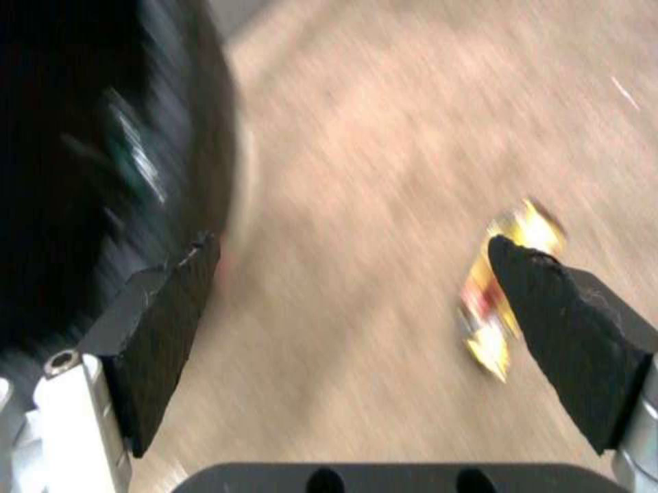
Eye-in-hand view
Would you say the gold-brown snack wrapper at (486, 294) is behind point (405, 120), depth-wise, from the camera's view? no
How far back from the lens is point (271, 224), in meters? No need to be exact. I'd estimate 0.51 m.
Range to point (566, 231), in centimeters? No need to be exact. Close to 45 cm.
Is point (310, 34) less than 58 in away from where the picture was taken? yes
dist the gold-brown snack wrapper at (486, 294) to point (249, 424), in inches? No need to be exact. Roughly 12 in in a straight line.
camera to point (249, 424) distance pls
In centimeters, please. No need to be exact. Maybe 39 cm.
